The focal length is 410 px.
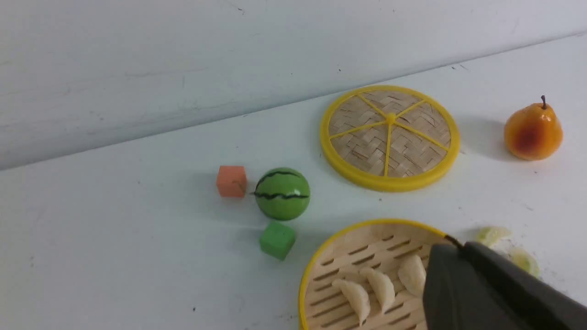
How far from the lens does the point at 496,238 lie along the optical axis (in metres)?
0.564

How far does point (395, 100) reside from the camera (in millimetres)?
692

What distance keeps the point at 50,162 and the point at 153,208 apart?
0.209 meters

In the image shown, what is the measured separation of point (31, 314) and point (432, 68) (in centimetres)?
75.1

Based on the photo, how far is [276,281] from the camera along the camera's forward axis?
540 millimetres

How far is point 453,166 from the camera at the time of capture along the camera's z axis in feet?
2.106

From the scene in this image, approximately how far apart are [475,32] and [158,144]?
59.8cm

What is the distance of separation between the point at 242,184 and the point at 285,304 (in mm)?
179

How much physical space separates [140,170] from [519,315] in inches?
25.45

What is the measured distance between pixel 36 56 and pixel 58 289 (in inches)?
12.42

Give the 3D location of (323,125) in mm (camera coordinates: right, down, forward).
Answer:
(46, -73, 672)

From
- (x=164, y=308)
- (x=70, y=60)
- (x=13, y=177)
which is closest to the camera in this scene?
(x=164, y=308)

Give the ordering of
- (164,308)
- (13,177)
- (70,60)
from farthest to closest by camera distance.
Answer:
(13,177), (70,60), (164,308)

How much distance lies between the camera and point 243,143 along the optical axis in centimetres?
68.8

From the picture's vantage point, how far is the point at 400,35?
2.340 feet

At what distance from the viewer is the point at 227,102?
72.2 centimetres

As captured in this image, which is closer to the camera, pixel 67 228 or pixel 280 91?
pixel 67 228

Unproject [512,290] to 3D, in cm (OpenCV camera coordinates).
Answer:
(4.8, 2.7, 9.2)

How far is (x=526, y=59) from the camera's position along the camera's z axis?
791 millimetres

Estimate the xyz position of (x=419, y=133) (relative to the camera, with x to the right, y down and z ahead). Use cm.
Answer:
(19.1, -5.8, 64.3)

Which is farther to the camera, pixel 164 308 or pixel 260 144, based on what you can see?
pixel 260 144

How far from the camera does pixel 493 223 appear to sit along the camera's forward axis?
57.9cm

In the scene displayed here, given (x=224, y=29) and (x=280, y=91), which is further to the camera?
(x=280, y=91)
